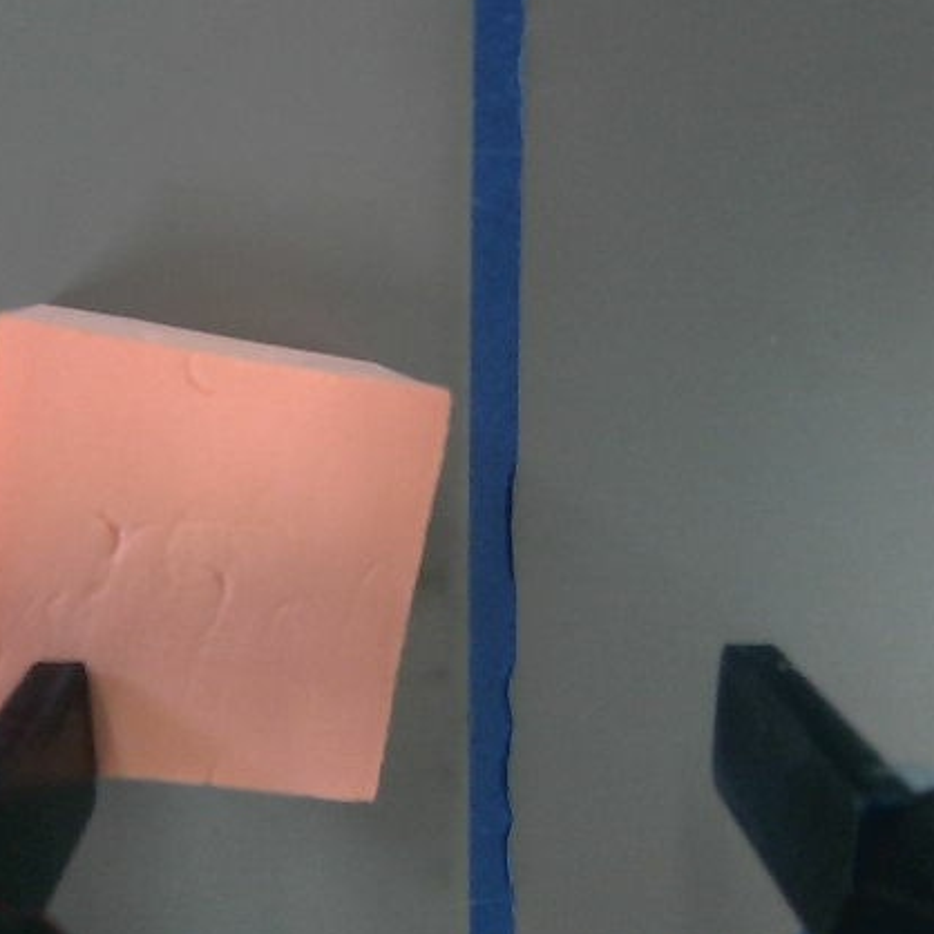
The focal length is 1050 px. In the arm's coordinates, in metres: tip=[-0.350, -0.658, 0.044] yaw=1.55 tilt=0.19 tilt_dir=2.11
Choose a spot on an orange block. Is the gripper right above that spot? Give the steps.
Orange block: at (199, 508)
Going straight down, the gripper lands at: (400, 679)
Error right in the picture ≈ -0.030 m
Error up in the picture ≈ 0.030 m
Picture right, in the arm's axes = (cos(yaw), sin(yaw)) = (cos(1.55), sin(1.55)) = (0.021, 1.000)
Picture up, in the arm's axes = (-sin(yaw), cos(yaw)) = (-1.000, 0.021)
Move = error right × picture right + error up × picture up = -0.030 × (0.021, 1.000) + 0.030 × (-1.000, 0.021) = (-0.031, -0.029) m
New position = tip + move = (-0.350, -0.658) + (-0.031, -0.029) = (-0.381, -0.687) m
Length of the move = √((-0.031)² + (-0.029)²) = 0.042 m
Lined up (within 0.02 m)? 0.042 ≥ 0.02, so no
